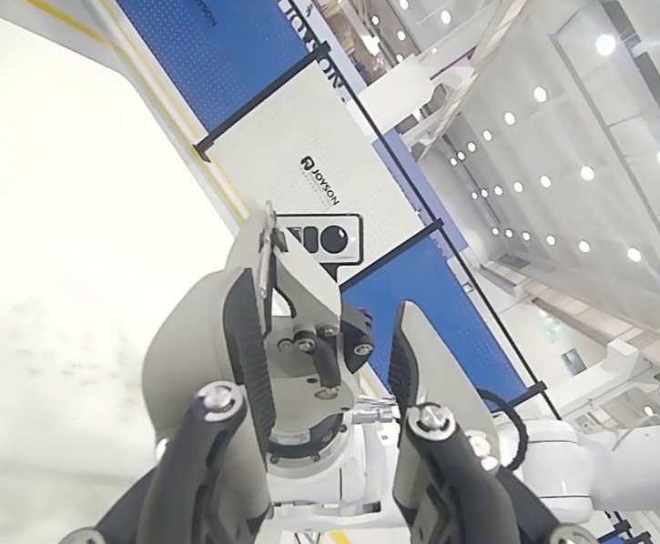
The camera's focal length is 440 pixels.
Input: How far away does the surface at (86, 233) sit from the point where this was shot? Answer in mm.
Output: ~396 mm
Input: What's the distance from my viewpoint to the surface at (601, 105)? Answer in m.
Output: ~6.559 m
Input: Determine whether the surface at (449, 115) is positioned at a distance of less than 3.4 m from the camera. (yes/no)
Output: no
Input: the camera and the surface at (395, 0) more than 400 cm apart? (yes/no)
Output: yes
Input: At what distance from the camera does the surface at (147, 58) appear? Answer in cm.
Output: ~321.8 cm
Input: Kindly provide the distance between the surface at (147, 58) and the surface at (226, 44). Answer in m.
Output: ~0.610 m
